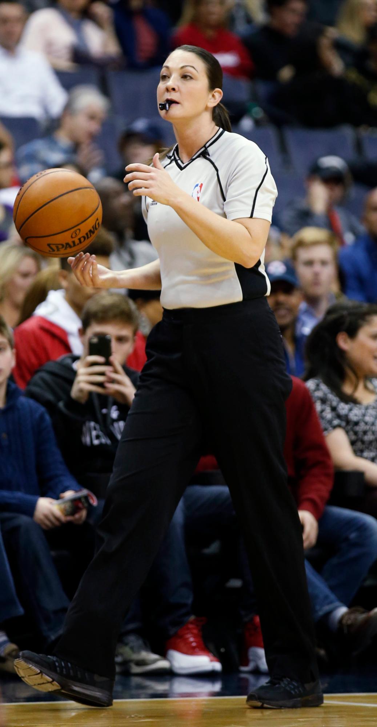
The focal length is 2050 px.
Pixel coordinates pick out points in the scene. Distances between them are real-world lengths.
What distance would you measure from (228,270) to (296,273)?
7.99 meters

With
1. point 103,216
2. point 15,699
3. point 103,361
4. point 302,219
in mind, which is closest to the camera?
point 15,699

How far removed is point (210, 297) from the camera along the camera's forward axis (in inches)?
239

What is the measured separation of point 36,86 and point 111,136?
0.87m

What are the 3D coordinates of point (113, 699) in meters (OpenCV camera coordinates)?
(-0.24, 1.10, 6.72)

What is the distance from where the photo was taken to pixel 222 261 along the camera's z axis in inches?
238

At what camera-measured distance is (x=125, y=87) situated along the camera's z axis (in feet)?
65.4

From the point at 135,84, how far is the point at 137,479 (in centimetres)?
1433

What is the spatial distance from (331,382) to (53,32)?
1086 cm

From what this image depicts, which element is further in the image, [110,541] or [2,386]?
[2,386]

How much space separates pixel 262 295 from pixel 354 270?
9.58 metres

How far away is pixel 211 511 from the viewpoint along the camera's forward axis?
28.9 ft

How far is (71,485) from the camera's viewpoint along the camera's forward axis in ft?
28.3

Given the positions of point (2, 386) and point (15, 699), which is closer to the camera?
point (15, 699)

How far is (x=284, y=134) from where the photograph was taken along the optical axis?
20.7 m

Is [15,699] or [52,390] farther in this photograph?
[52,390]

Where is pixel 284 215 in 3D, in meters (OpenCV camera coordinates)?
(0.81, -1.25, 17.28)

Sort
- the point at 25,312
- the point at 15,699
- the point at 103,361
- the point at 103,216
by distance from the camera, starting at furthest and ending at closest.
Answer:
1. the point at 103,216
2. the point at 25,312
3. the point at 103,361
4. the point at 15,699

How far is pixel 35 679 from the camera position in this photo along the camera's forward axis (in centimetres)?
577

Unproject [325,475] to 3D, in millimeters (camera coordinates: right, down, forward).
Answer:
(606, 496, 9070)

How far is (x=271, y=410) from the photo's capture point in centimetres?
616

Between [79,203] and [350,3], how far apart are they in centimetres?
1837

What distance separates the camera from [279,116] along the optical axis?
2134 cm
